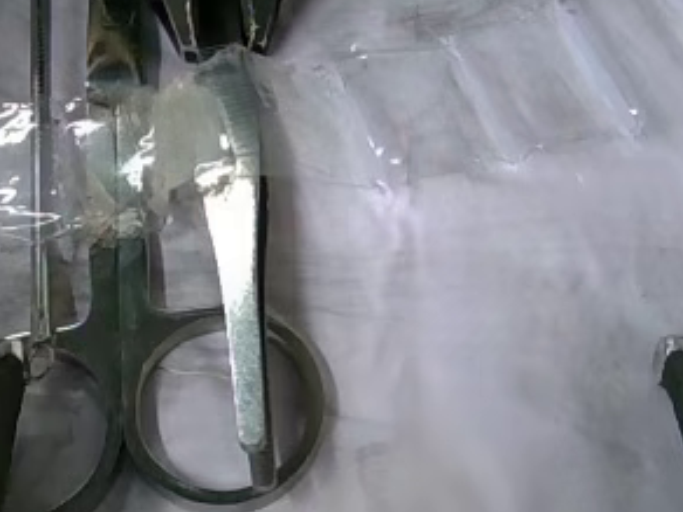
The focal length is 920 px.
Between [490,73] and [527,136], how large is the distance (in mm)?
15

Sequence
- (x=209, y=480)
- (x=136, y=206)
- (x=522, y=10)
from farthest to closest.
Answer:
1. (x=522, y=10)
2. (x=136, y=206)
3. (x=209, y=480)

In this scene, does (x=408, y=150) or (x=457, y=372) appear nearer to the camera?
(x=457, y=372)

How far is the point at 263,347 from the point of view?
0.105 metres

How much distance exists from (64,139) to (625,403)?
0.270 ft

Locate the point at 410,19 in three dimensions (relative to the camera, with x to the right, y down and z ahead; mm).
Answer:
(11, -37, 150)

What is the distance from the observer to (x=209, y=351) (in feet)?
0.350

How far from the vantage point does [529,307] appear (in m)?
0.112

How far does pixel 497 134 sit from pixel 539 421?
0.146 feet

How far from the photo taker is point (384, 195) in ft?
0.403

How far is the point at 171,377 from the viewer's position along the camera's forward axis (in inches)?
4.12

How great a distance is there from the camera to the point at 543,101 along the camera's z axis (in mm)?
135

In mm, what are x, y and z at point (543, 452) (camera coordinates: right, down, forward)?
(22, 21, 100)

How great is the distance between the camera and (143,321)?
0.109 m

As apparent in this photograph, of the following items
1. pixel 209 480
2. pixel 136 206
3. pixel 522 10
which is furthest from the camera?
pixel 522 10

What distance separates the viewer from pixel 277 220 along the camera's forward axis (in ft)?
0.394

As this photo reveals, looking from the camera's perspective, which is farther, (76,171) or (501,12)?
(501,12)

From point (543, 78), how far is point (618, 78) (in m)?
0.011

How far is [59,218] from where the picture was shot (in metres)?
0.119

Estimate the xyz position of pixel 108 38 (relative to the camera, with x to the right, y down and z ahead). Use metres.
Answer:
(-0.037, -0.034, 0.144)

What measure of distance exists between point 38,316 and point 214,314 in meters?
0.022

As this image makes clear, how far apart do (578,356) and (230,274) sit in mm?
42
